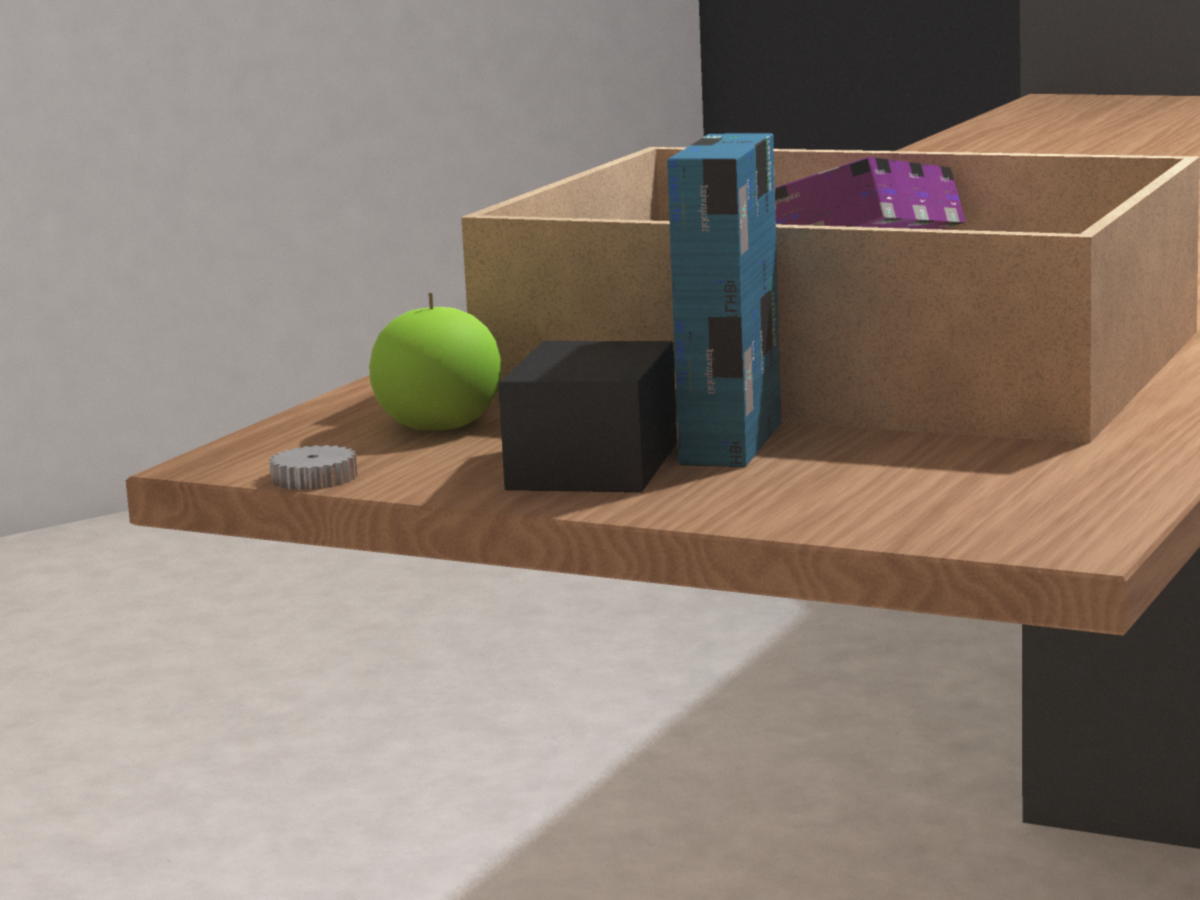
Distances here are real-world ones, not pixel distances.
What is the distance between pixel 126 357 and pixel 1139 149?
2.685 m

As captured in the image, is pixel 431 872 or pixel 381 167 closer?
pixel 431 872

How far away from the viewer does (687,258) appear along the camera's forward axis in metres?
1.392

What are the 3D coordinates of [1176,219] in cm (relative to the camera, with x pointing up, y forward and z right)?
(14.9, 160.8, 37.3)

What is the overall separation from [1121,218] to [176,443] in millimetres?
3570

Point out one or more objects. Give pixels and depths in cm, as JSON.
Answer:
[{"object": "box", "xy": [872, 197], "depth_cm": 155.5}]

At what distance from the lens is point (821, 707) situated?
363.2 cm

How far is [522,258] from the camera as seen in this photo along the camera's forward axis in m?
1.554

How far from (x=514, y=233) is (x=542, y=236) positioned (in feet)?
0.064

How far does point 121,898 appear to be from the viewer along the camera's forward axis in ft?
10.197

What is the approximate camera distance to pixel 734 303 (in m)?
1.391

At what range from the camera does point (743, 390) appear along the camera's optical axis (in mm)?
1403

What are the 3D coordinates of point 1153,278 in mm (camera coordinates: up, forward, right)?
(107, 1557, 346)

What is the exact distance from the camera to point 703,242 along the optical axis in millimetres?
1387

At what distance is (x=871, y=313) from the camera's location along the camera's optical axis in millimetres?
1467

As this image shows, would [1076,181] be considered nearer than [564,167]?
Yes

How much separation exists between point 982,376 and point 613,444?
23.2 centimetres

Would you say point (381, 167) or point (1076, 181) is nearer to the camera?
point (1076, 181)
